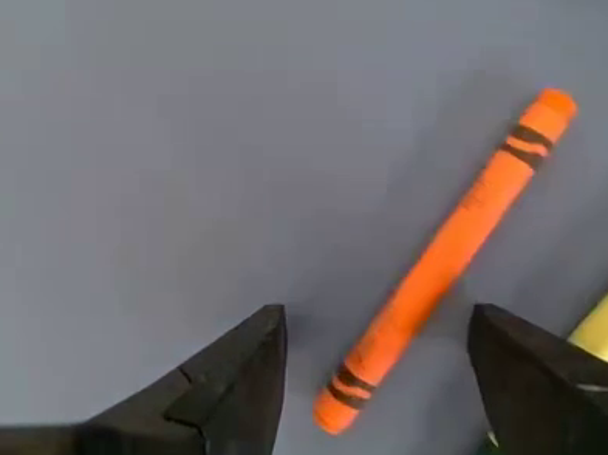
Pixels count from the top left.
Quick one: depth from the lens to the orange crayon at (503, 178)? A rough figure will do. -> I'd say 0.10m.
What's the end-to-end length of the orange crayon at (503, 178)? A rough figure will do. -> It's 0.09m long.
